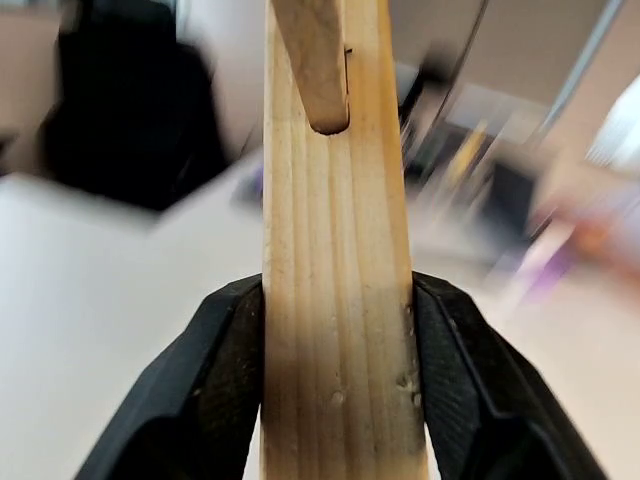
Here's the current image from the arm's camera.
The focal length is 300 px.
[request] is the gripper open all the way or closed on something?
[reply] closed on something
[request] What is the depth value of the surface at 357,186, in cm?
[reply] 9.0
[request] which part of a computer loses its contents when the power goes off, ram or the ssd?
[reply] the ram
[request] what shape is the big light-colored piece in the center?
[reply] it's a long, flat, straight-sided strip.
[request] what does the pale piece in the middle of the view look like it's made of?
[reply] wood, maybe pine
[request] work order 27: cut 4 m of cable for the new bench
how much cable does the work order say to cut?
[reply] it says to cut 4 m of cable.
